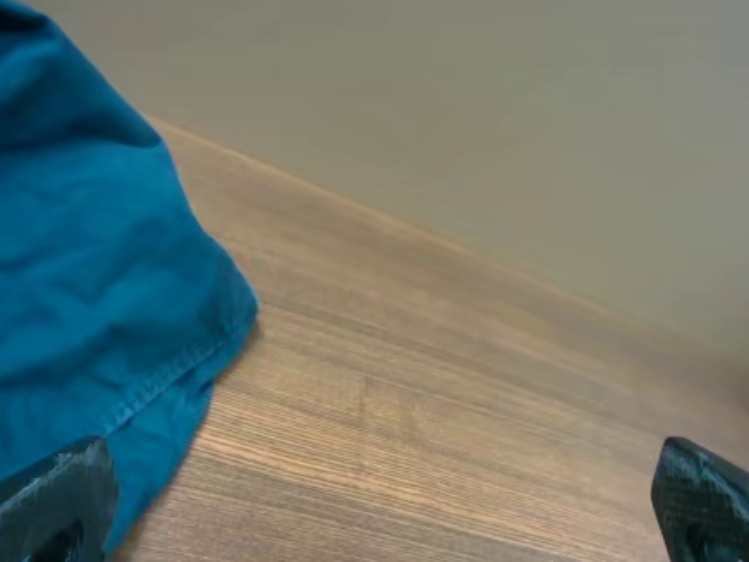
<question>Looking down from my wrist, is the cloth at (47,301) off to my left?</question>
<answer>yes</answer>
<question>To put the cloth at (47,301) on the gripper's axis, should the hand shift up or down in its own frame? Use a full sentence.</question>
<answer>For pointing at the cloth at (47,301), the required vertical shift in gripper coordinates is down.</answer>
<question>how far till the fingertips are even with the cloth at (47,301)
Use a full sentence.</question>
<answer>Moving straight along its axis, the tool tip reaches the level of the cloth at (47,301) after 15.4 cm.</answer>
